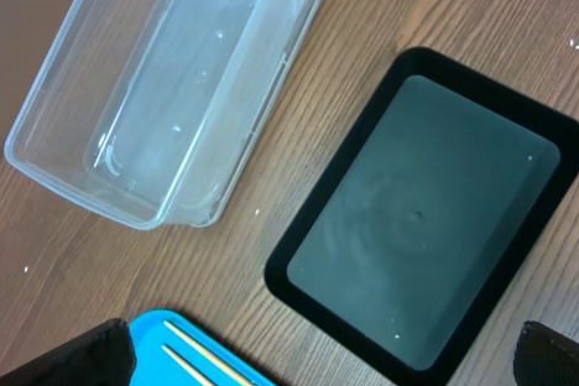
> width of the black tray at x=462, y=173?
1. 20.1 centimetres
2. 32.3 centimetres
1
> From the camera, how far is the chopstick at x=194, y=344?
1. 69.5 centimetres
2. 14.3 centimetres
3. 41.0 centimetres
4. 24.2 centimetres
3
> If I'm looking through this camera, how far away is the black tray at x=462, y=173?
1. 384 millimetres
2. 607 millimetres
1
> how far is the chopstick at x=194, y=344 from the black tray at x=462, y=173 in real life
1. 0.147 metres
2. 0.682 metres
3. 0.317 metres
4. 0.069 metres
3
